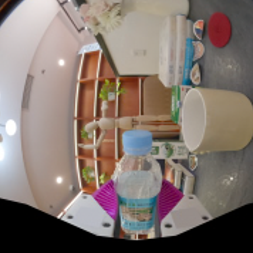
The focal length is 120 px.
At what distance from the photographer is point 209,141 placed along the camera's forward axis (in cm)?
11.0

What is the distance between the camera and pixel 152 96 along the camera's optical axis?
0.971 metres

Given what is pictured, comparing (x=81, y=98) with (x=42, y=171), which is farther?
(x=81, y=98)

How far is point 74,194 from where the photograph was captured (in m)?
2.420

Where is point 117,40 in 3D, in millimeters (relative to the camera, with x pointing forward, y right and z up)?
(653, -72, 549)

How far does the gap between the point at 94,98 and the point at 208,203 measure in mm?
2409

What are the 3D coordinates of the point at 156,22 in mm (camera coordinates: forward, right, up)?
(453, 142, 546)

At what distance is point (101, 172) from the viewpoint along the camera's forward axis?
101.75 inches

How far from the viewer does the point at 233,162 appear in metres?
0.133

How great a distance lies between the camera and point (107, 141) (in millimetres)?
2482

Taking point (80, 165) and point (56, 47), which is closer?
point (56, 47)

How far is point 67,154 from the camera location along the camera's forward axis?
2343 millimetres

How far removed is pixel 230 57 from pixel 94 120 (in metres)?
2.361

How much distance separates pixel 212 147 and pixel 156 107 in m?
0.865

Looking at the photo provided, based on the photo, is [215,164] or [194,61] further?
[194,61]

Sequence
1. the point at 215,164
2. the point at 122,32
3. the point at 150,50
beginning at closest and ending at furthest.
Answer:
the point at 215,164, the point at 122,32, the point at 150,50

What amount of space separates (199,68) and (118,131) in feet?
7.417

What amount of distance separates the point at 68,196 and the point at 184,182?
276.6cm

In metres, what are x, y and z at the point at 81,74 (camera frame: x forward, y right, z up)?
(2.442, -1.005, 1.133)

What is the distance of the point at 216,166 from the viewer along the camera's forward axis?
0.184 metres

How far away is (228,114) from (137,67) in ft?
3.631

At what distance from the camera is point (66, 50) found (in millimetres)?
1926

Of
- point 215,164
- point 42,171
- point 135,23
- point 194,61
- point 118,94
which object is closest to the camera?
point 215,164
